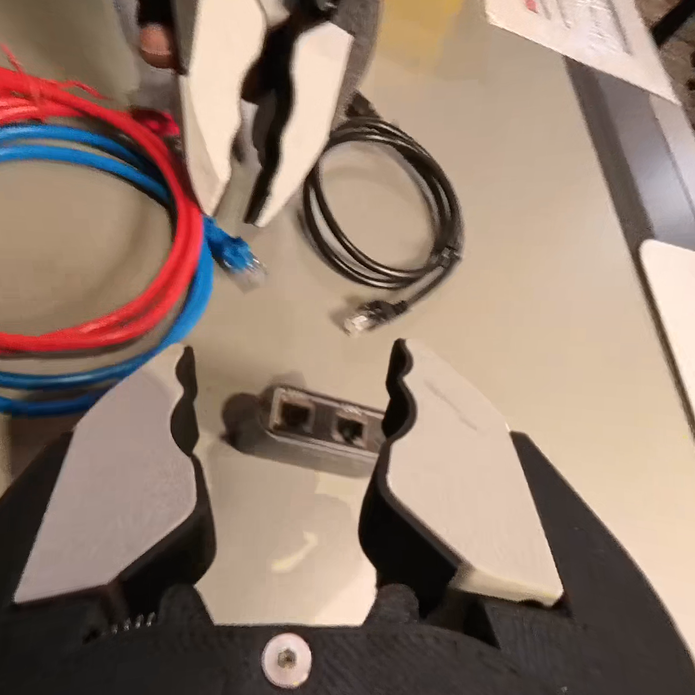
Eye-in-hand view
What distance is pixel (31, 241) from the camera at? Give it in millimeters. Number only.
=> 183
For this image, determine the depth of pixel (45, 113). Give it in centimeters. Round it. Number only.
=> 20
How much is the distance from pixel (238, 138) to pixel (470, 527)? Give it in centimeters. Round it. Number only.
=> 27
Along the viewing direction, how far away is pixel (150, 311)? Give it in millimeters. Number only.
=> 186
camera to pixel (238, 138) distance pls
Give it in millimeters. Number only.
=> 264
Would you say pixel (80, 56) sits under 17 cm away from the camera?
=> No
